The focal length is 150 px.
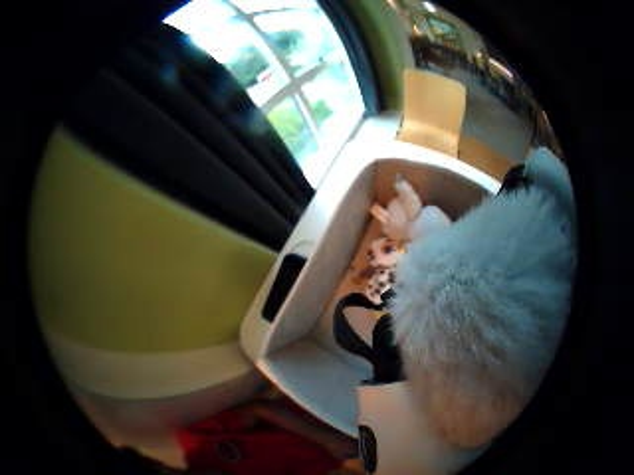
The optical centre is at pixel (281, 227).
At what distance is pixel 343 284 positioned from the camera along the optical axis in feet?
1.017
